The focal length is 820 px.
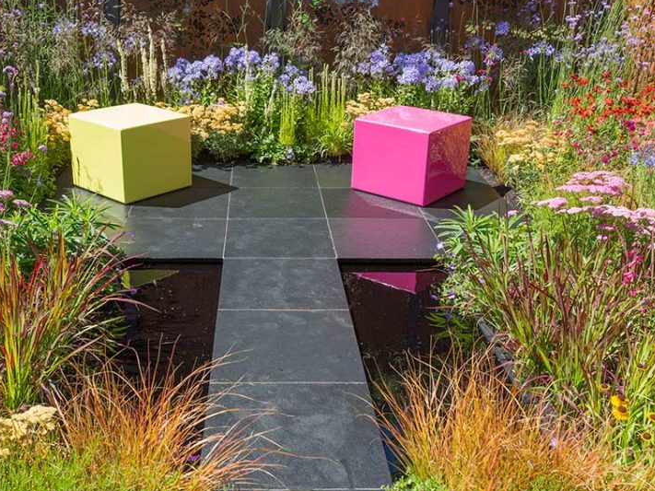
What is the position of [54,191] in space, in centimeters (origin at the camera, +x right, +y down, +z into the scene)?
(-195, -39, 578)

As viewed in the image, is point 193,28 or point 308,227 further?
point 193,28

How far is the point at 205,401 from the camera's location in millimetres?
3343

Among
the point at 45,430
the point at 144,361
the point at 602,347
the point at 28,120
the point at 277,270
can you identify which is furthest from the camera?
the point at 28,120

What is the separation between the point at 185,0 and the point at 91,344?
505 centimetres

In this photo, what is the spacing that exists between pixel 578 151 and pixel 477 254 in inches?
76.4

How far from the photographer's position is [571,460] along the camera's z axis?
8.01 feet

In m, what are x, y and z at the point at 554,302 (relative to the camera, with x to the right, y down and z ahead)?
(0.90, 0.23, 3.33)

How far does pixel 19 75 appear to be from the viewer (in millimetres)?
6430

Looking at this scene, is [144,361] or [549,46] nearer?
[144,361]

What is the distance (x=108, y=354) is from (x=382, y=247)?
6.62 feet

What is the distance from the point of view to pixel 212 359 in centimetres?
365

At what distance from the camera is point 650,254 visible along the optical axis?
3879 millimetres

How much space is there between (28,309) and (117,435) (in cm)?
69

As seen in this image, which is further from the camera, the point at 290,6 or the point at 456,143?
the point at 290,6

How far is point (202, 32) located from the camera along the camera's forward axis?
7878mm

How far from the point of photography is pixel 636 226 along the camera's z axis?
4.00m

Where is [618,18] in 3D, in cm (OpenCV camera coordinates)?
(254, -198, 731)

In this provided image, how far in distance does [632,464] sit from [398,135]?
3.62m

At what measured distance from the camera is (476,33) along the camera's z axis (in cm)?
797

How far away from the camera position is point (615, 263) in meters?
3.86

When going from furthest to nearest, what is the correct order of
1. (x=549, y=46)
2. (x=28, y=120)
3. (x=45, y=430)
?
(x=549, y=46) → (x=28, y=120) → (x=45, y=430)

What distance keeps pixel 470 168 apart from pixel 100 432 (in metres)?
4.89
